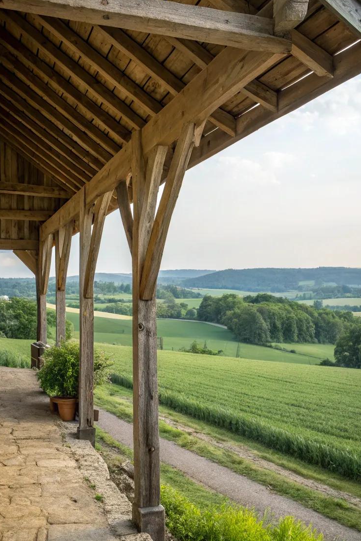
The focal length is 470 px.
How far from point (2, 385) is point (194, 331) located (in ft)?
84.0

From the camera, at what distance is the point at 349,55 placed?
231 centimetres

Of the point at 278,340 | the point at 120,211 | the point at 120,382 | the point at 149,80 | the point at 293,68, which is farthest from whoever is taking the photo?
the point at 278,340

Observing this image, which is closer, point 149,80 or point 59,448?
point 149,80

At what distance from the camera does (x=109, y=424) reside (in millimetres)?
11347

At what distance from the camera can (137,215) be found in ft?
11.6

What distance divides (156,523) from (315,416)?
12.5m

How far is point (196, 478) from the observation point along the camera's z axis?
8.57 m

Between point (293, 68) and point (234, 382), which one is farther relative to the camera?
point (234, 382)

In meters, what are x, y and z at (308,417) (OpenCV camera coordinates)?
(4.03, 4.62, 14.65)

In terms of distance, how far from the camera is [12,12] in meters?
4.06

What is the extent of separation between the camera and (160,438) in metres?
11.4

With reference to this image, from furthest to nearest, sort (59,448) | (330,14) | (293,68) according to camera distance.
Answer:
(59,448) → (293,68) → (330,14)

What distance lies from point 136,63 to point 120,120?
98 cm

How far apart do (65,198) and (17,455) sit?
460 centimetres

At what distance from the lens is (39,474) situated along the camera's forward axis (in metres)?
4.30

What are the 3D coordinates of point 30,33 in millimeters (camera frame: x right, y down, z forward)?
(-1284, -2025, 4024)

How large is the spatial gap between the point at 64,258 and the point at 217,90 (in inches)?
229

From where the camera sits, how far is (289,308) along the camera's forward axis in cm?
2999

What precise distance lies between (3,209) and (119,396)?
9.28 metres

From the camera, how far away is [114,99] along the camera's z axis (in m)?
3.91

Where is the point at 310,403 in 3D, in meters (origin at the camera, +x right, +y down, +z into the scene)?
(4.56, 4.67, 16.33)
